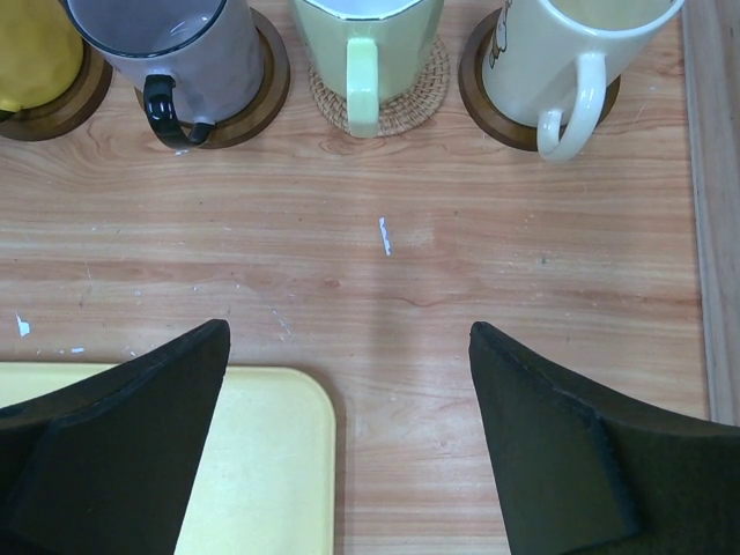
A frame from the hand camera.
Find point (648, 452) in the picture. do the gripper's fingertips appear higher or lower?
higher
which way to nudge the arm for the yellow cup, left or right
left
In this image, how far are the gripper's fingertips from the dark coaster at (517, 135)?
approximately 0.221m
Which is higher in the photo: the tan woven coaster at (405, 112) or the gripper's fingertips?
the tan woven coaster at (405, 112)
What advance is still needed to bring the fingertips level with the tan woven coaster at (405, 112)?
approximately 0.205m
